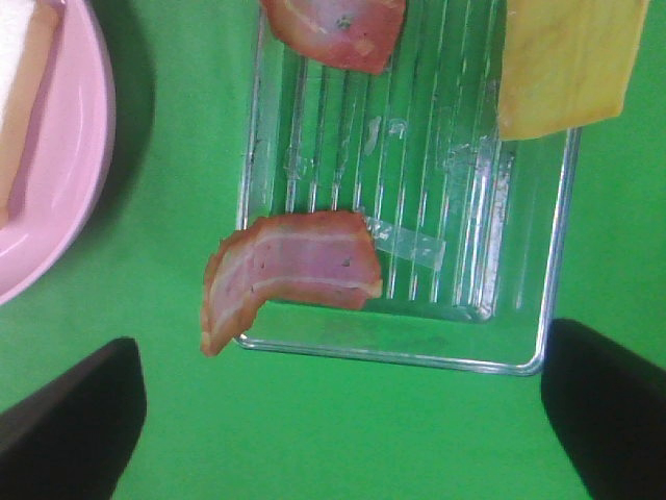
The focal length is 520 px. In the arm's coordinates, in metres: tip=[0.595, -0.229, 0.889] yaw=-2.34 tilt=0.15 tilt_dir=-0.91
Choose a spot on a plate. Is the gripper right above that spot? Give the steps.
Plate: pixel (60, 177)
Where the gripper would land: (320, 235)
Offset right in the image ≈ -0.125 m
Offset up in the image ≈ 0.025 m
Image right, in the arm's axes = (cos(yaw), sin(yaw)) = (cos(-2.34), sin(-2.34)) = (-0.696, -0.718)
Image up, in the arm's axes = (-sin(yaw), cos(yaw)) = (0.718, -0.696)
Move = offset right × image right + offset up × image up = -0.125 × (-0.696, -0.718) + 0.025 × (0.718, -0.696) = (0.105, 0.072) m
Target = tip + move = (0.595, -0.229) + (0.105, 0.072) = (0.700, -0.157) m
Distance to move = √(0.105² + 0.072²) = 0.127 m
Lined up (within 0.02 m)? 0.127 ≥ 0.02, so no
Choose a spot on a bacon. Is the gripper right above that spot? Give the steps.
Bacon: pixel (315, 257)
Where the gripper would land: (320, 235)
Offset right in the image ≈ -0.002 m
Offset up in the image ≈ -0.011 m
Image right, in the arm's axes = (cos(yaw), sin(yaw)) = (cos(-2.34), sin(-2.34)) = (-0.696, -0.718)
Image up, in the arm's axes = (-sin(yaw), cos(yaw)) = (0.718, -0.696)
Move = offset right × image right + offset up × image up = -0.002 × (-0.696, -0.718) + (-0.011) × (0.718, -0.696) = (-0.007, 0.009) m
Target = tip + move = (0.595, -0.229) + (-0.007, 0.009) = (0.588, -0.220) m
Distance to move = √((-0.007)² + 0.009²) = 0.011 m
Lined up (within 0.02 m)? 0.011 < 0.02, so yes
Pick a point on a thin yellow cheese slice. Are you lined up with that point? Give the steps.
Thin yellow cheese slice: pixel (569, 49)
Where the gripper would land: (320, 235)
Offset right in the image ≈ 0.095 m
Offset up in the image ≈ 0.083 m
Image right, in the arm's axes = (cos(yaw), sin(yaw)) = (cos(-2.34), sin(-2.34)) = (-0.696, -0.718)
Image up, in the arm's axes = (-sin(yaw), cos(yaw)) = (0.718, -0.696)
Move = offset right × image right + offset up × image up = 0.095 × (-0.696, -0.718) + 0.083 × (0.718, -0.696) = (-0.007, -0.126) m
Target = tip + move = (0.595, -0.229) + (-0.007, -0.126) = (0.588, -0.355) m
Distance to move = √((-0.007)² + (-0.126)²) = 0.126 m
Lined up (within 0.02 m)? 0.126 ≥ 0.02, so no
